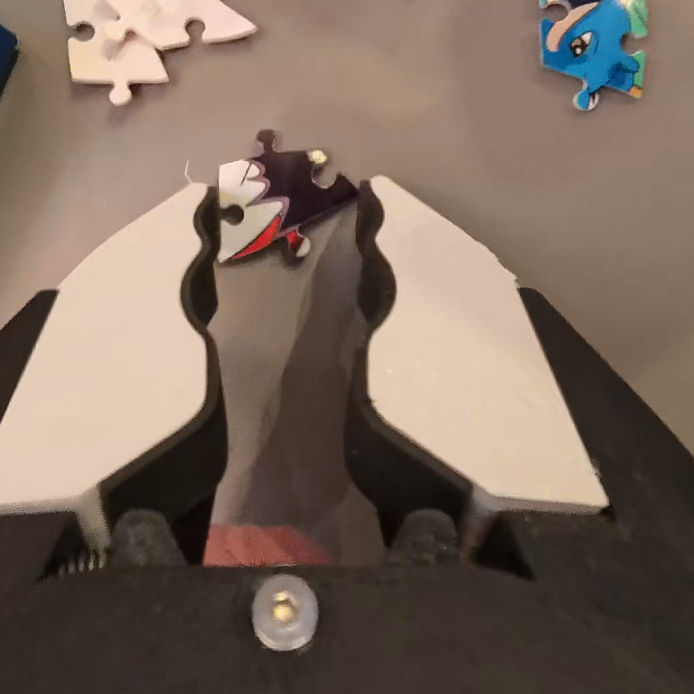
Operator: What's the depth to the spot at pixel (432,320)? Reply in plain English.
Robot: Roughly 89mm.
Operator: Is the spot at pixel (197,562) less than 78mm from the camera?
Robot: No
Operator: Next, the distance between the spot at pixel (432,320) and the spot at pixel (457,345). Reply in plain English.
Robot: The distance is about 6mm.
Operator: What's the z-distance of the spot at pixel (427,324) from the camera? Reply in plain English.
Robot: Its depth is about 88mm.
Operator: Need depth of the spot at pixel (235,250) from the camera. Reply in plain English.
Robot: Around 137mm.
